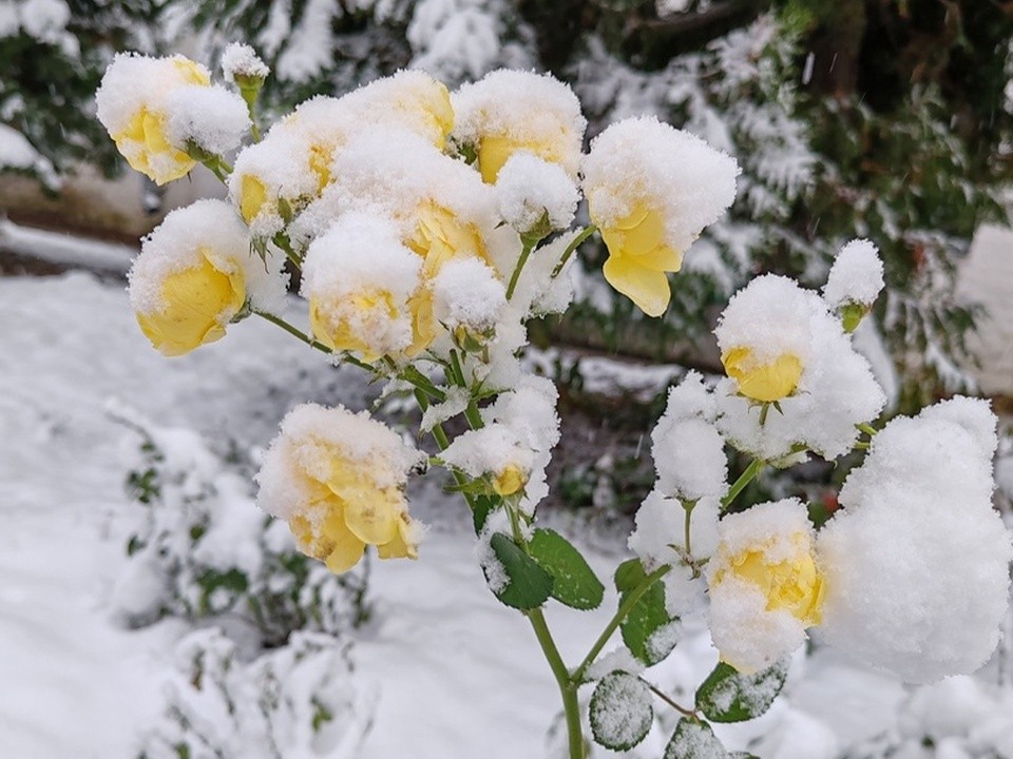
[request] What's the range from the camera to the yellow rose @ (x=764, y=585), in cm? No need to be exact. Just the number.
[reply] 42
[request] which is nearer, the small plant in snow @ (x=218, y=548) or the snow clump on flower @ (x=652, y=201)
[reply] snow clump on flower
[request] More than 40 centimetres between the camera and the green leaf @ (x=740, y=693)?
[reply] yes
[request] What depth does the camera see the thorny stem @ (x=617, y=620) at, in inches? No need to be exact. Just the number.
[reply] 21
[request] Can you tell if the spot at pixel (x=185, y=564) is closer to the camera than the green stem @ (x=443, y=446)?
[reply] no
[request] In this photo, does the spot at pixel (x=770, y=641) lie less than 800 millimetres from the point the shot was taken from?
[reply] yes
